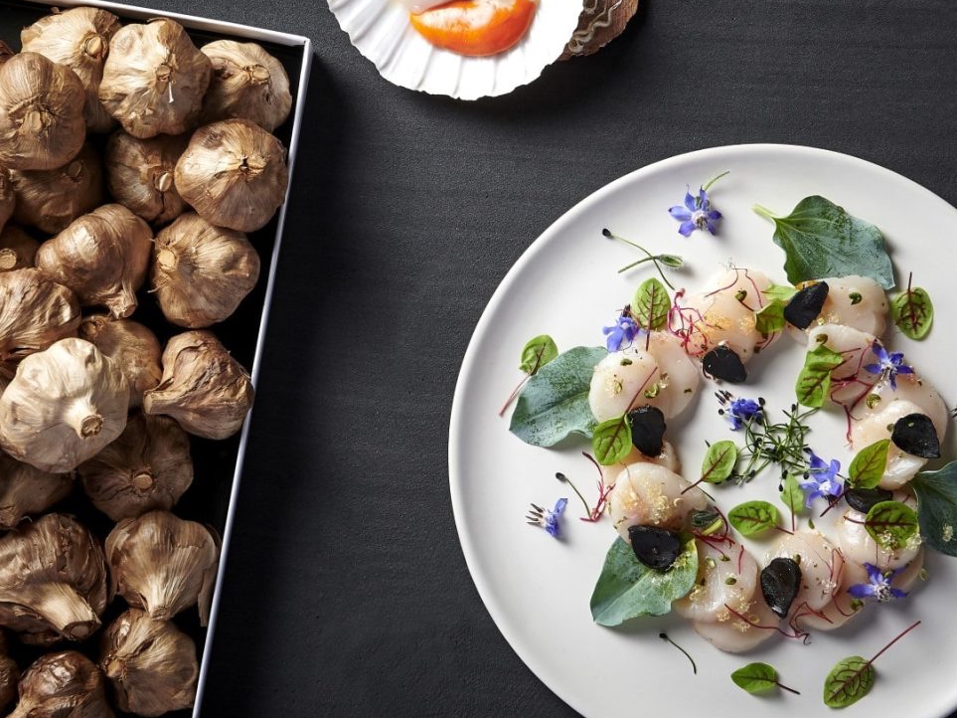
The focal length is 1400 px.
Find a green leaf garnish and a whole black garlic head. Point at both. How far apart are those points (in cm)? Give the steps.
Green leaf garnish: at (829, 243), depth ~ 61.3 cm
Whole black garlic head: at (47, 582), depth ~ 56.4 cm
Offset across the image ~ 35.2 cm
Depth offset = 61.3 - 56.4 = 4.9 cm
Total distance = sqrt(offset across the image**2 + depth offset**2) = sqrt(35.2**2 + 4.9**2) = 35.5 cm
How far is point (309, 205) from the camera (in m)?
0.64
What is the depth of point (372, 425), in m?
0.63
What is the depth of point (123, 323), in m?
0.58
